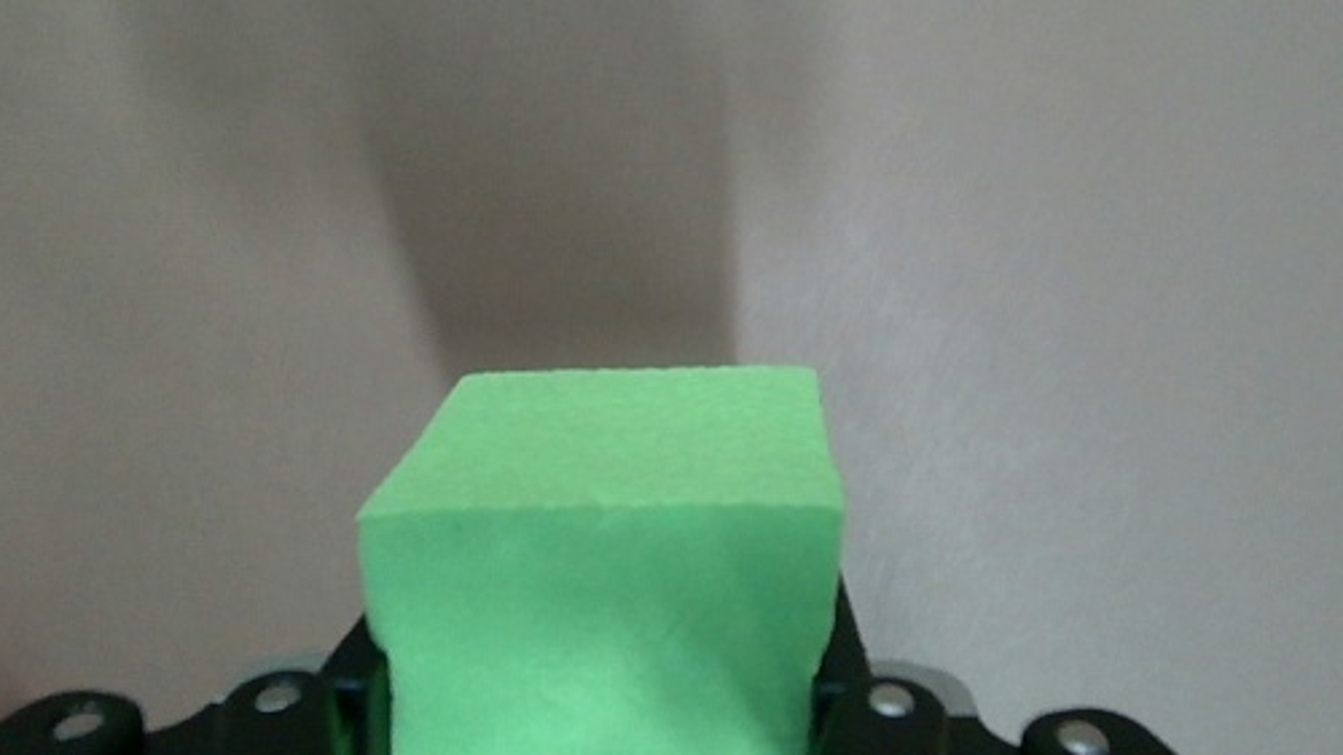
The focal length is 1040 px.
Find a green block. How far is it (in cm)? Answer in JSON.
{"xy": [603, 546], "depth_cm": 12.2}
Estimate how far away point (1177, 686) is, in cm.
25.6
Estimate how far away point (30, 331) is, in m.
0.236
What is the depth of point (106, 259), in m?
0.232
